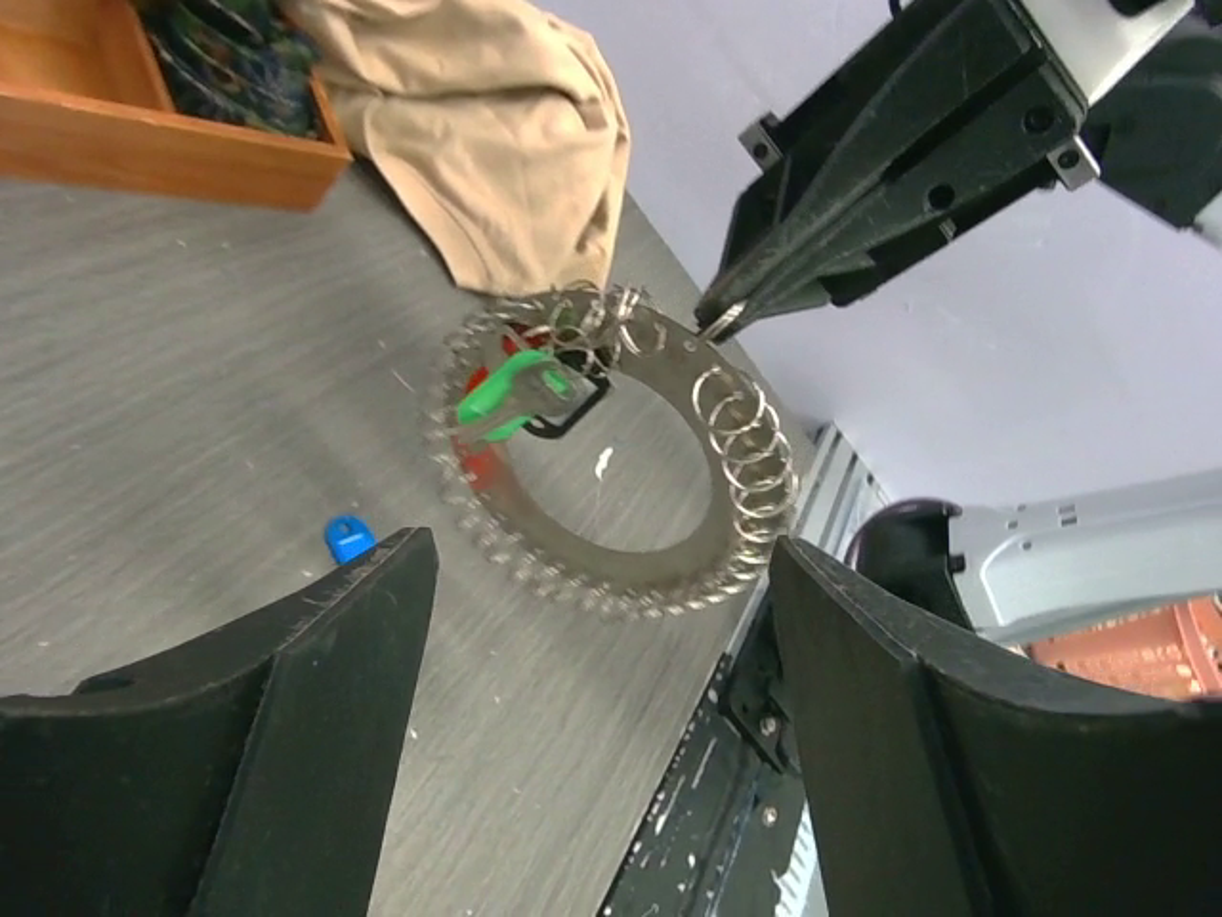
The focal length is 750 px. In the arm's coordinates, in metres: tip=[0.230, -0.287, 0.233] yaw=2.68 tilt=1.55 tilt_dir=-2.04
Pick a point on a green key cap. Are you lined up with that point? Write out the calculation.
Green key cap: at (501, 394)
Going straight down, the gripper lands at: (233, 777)
Offset right in the image ≈ 0.006 m
Offset up in the image ≈ 0.088 m
Image right, in the arm's axes = (cos(yaw), sin(yaw)) = (cos(2.68), sin(2.68)) = (-0.895, 0.445)
Image up, in the arm's axes = (-sin(yaw), cos(yaw)) = (-0.445, -0.895)
Move = offset right * image right + offset up * image up = 0.006 * (-0.895, 0.445) + 0.088 * (-0.445, -0.895) = (-0.045, -0.076) m
New position = tip + move = (0.230, -0.287) + (-0.045, -0.076) = (0.185, -0.363) m
Length of the move = sqrt((-0.045)^2 + (-0.076)^2) = 0.088 m
Lined up (within 0.02 m)? 0.088 >= 0.02, so no
